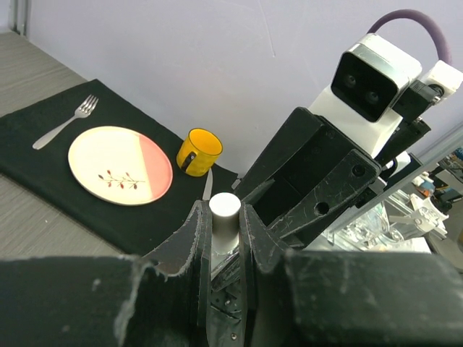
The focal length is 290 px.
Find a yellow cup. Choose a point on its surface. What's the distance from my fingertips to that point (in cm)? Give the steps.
Where the fingertips would meet: at (225, 209), depth ≈ 14.9 cm
Yellow cup: at (201, 148), depth ≈ 65.3 cm
Forward = object depth - fingertip depth = 65.3 - 14.9 = 50.4 cm
Right of the fingertips ≈ -6.7 cm
Down from the fingertips ≈ -7.9 cm
Total distance = √(forward² + right² + down²) = √(50.4² + (-6.7)² + (-7.9)²) = 51.5 cm
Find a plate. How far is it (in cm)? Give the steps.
Pixel: (116, 163)
Edge pixels: (69, 149), (171, 182)
Apparent size = √((171 - 69)² + (182 - 149)²) = 107 px
Physical size ≈ 20.7 cm
Distance from the camera = focal length × physical size / apparent size = 290 × 20.7 / 107 = 56.1 cm
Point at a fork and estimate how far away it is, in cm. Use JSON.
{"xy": [87, 106], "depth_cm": 64.6}
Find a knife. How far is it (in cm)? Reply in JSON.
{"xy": [207, 188], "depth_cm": 68.3}
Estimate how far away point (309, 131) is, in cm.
18.9
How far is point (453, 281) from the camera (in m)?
0.033
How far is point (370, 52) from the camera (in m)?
0.166
